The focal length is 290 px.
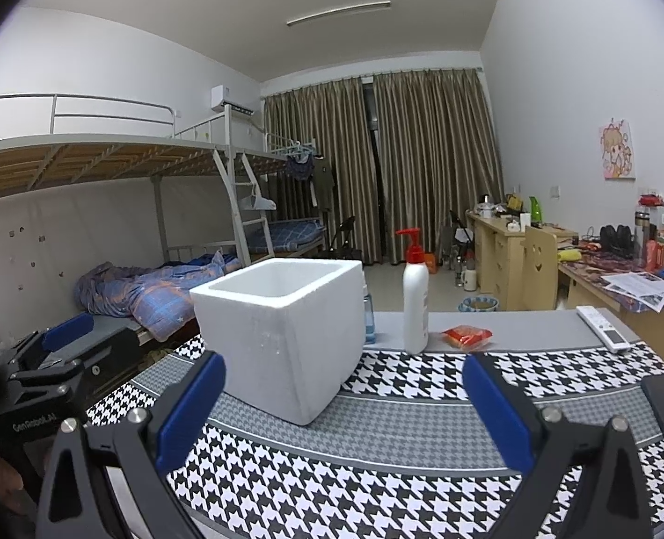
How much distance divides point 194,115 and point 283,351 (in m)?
3.471

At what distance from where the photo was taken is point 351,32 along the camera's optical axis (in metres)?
2.670

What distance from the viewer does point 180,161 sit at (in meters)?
1.969

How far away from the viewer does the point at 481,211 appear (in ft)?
8.717

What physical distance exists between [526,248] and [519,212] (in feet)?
5.487

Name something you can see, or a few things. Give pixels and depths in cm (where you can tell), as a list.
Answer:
- blue bottle (369, 318)
- white remote (602, 330)
- white pump bottle (415, 304): 41.9 cm

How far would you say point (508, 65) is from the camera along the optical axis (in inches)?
79.45

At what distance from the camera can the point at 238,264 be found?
213.9 centimetres

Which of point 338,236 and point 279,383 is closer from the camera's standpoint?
point 279,383

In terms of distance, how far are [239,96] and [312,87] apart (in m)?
1.083

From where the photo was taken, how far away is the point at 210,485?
0.699 ft

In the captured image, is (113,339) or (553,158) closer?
(113,339)

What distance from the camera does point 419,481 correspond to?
0.687 feet

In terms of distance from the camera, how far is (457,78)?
3.028m

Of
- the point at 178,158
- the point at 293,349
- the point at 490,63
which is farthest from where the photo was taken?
the point at 490,63

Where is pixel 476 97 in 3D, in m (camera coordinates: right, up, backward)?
(1.935, 2.353, -3.018)

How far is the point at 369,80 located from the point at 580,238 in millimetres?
3453

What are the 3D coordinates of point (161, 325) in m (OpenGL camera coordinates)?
(-0.884, -0.285, -1.279)
